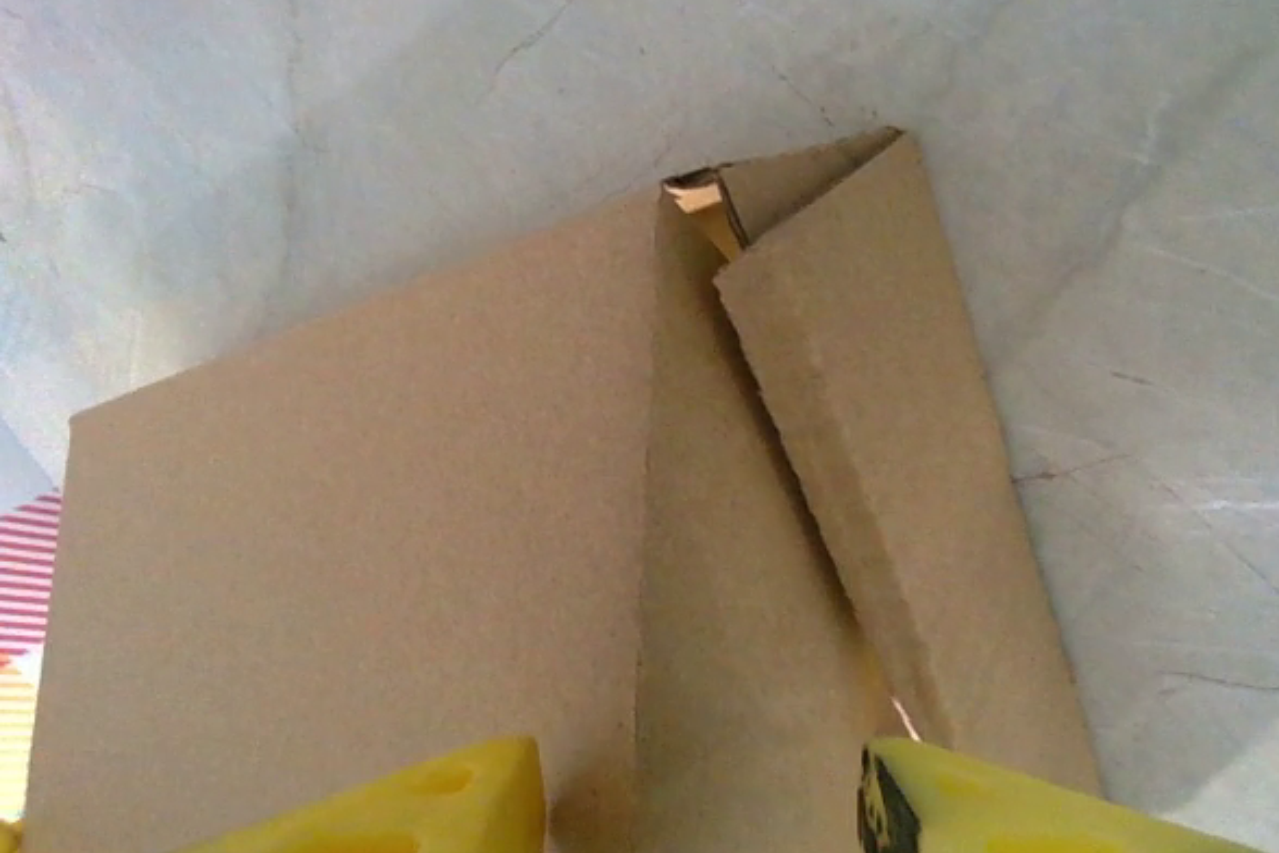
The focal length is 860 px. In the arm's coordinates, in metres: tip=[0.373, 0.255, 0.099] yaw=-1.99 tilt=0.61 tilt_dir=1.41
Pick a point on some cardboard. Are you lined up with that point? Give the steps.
Cardboard: at (490, 501)
Going straight down, the gripper lands at: (852, 577)
Error right in the image ~ -0.049 m
Error up in the image ~ 0.007 m
Image right, in the arm's axes = (cos(yaw), sin(yaw)) = (cos(-1.99), sin(-1.99)) = (-0.407, -0.913)
Image up, in the arm's axes = (-sin(yaw), cos(yaw)) = (0.913, -0.407)
Move = error right * image right + error up * image up = -0.049 * (-0.407, -0.913) + 0.007 * (0.913, -0.407) = (0.026, 0.042) m
New position = tip + move = (0.373, 0.255) + (0.026, 0.042) = (0.399, 0.297) m
Length of the move = sqrt(0.026**2 + 0.042**2) = 0.049 m
Lined up (within 0.02 m)? 0.049 >= 0.02, so no
